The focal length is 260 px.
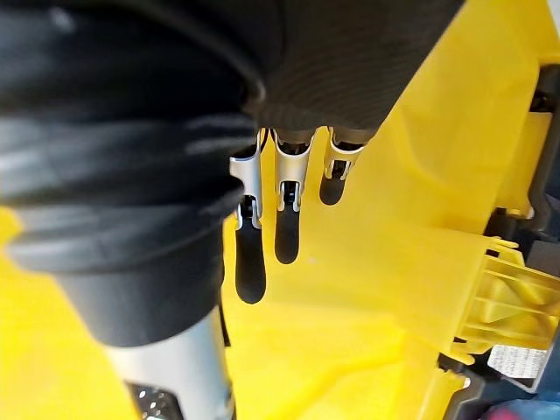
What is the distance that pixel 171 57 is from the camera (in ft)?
0.140

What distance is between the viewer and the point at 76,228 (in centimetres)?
4.7

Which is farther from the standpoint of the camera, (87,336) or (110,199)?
(87,336)

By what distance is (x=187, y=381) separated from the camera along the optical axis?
0.062 m

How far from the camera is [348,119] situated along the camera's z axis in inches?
3.43

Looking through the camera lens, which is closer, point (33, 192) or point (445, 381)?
point (33, 192)

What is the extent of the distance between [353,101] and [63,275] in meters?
0.083

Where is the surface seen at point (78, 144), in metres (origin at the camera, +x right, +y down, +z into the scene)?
(-0.031, -0.012, 0.042)

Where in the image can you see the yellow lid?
(411, 201)

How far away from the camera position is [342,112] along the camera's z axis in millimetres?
82

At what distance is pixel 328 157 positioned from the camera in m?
0.140

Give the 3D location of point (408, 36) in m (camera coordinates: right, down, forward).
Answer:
(0.030, -0.041, 0.058)

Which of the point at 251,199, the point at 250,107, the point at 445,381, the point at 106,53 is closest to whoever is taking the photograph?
the point at 106,53

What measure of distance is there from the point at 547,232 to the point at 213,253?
27.9 cm

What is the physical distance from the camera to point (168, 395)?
0.201ft

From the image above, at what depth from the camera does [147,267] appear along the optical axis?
52 mm

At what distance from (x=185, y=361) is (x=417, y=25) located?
0.090 metres
